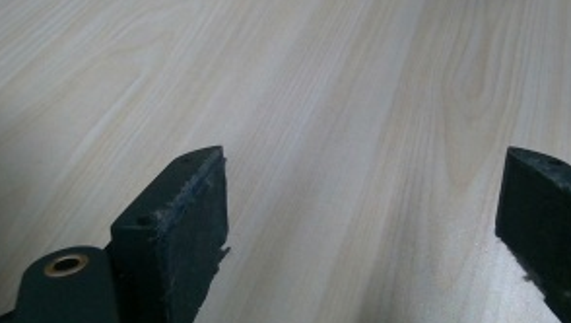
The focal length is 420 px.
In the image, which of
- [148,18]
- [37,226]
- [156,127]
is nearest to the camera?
[37,226]

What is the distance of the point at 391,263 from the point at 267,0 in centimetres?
16.9

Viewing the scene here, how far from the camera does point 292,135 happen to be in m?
0.19

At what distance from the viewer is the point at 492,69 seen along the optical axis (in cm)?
20.1

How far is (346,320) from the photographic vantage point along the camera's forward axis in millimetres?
142

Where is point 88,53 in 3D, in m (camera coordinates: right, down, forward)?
(-0.104, -0.057, 0.232)

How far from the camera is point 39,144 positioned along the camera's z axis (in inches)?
7.82

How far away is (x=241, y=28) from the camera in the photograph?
23.4 centimetres

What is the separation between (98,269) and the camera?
0.223 ft

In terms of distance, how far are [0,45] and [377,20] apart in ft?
0.67

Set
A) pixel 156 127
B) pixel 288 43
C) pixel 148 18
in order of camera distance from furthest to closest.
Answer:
pixel 148 18 → pixel 288 43 → pixel 156 127

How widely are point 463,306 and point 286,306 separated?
2.39 inches

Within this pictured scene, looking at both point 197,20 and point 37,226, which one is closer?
point 37,226

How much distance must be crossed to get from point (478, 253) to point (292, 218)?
0.233ft

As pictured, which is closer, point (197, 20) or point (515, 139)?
point (515, 139)

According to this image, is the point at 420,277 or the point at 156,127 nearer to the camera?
the point at 420,277

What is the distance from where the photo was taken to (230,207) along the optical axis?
0.17 meters

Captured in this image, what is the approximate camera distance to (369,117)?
190mm

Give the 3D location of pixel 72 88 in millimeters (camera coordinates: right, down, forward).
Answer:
(-104, -36, 217)

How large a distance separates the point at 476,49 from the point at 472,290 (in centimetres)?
12.8

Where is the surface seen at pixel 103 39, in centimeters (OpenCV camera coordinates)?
(-9.8, -6.6, 23.7)

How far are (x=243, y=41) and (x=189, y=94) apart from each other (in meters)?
0.04

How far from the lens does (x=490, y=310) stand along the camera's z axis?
13.9cm
